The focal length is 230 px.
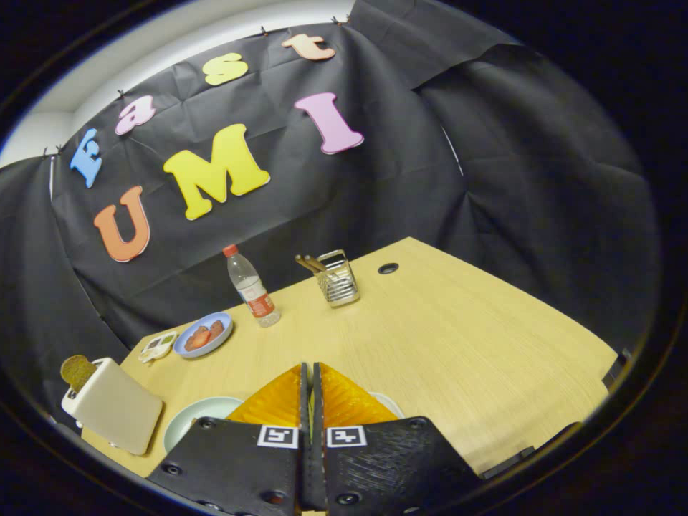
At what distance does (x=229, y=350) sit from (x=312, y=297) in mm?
273

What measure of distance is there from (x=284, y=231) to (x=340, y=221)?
0.681 ft

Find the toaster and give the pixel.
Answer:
[113, 405]

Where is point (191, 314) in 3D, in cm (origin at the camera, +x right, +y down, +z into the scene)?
(-61.9, 26.6, 77.0)

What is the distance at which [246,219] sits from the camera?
758 mm

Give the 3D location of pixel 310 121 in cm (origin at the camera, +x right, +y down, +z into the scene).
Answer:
(-10.7, -58.0, 70.2)

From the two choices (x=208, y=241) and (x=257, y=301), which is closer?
(x=257, y=301)

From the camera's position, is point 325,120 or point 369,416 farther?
point 325,120

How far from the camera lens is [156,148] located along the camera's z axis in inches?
22.57

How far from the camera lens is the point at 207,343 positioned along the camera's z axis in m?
0.450

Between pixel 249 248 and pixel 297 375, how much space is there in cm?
74.2

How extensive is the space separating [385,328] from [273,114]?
879 millimetres

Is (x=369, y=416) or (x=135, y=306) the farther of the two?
(x=135, y=306)

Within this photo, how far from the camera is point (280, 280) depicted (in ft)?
2.757

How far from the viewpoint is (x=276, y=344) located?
44.3 centimetres

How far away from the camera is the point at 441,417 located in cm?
18.2

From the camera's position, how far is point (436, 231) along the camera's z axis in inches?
35.13

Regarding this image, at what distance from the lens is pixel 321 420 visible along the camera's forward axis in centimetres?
7.6
